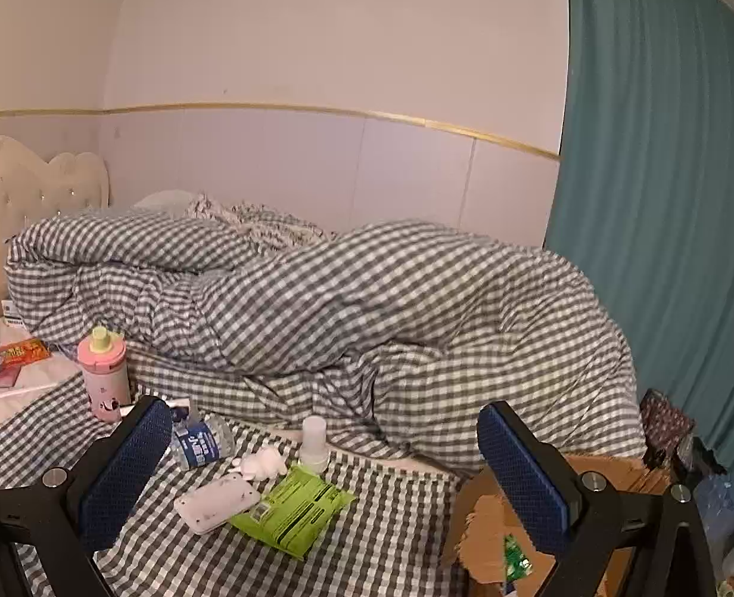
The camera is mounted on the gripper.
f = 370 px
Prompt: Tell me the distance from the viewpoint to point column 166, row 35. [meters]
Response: 1.168 m

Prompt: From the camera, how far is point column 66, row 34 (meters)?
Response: 0.892 m

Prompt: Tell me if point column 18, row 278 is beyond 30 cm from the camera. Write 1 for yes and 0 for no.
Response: 1

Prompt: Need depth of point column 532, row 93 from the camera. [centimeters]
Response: 108.6 cm

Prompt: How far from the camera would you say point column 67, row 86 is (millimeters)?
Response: 1051 mm

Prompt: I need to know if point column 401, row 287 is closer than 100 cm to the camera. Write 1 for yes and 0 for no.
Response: 1

